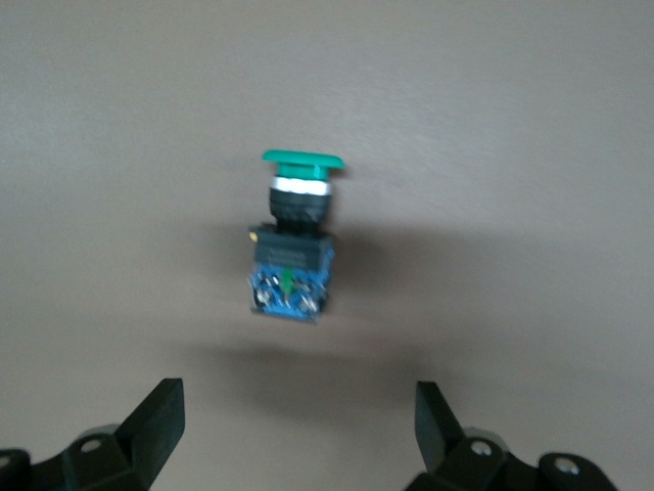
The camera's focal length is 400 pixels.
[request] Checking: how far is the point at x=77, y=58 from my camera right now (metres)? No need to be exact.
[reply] 0.21
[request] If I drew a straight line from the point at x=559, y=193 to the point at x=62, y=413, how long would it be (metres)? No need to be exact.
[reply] 0.31
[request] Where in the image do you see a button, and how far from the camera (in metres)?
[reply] x=295, y=239, 0.18 m
